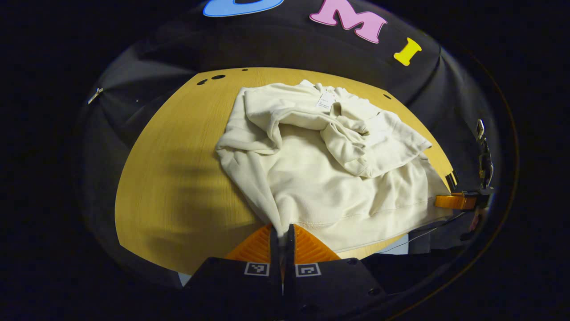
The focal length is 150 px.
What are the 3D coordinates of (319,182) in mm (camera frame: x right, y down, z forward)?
(47, 28, 183)

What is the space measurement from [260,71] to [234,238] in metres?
0.619

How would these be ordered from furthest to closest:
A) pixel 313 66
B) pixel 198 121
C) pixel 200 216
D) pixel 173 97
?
pixel 313 66 > pixel 173 97 > pixel 198 121 > pixel 200 216

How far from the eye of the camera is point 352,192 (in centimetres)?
17.2

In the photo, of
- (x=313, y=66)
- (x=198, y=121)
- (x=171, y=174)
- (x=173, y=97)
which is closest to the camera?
(x=171, y=174)

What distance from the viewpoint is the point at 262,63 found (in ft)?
1.552

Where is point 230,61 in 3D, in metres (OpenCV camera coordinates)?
(-0.228, -0.497, 0.425)

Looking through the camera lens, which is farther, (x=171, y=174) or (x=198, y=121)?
(x=198, y=121)

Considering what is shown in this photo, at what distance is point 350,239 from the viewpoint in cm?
13.7

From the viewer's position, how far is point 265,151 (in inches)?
7.63

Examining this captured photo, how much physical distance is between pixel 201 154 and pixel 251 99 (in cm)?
16.5

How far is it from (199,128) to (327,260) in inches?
11.63

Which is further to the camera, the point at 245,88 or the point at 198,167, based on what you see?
the point at 245,88

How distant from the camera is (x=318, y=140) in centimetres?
22.5

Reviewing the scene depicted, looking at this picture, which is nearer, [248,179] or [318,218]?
[318,218]

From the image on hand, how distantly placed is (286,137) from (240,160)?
84 millimetres

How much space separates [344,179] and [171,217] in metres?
0.246

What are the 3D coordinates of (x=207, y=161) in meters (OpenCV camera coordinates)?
(-0.115, -0.005, 0.194)

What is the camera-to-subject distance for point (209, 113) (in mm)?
266

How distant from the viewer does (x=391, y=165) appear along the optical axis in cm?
19.9

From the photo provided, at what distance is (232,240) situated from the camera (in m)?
0.132

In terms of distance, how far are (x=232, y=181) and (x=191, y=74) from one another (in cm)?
65.3

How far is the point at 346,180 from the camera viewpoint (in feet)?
0.592
